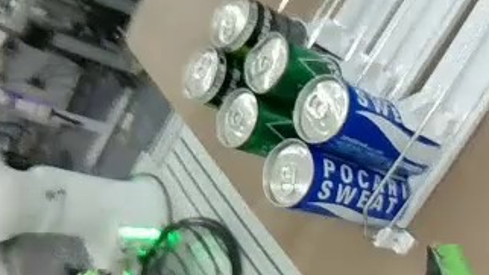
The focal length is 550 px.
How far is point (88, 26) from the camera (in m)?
2.72
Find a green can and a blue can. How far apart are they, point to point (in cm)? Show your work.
Green can: at (252, 126), depth: about 44.7 cm
Blue can: at (353, 125), depth: about 38.7 cm
Gap in the image plane: about 7.5 cm
Depth gap = 44.7 - 38.7 = 6.0 cm
Total distance = sqrt(gap in the image plane^2 + depth gap^2) = sqrt(7.5^2 + 6.0^2) = 9.6 cm
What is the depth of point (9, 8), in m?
2.45
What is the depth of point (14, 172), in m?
0.79
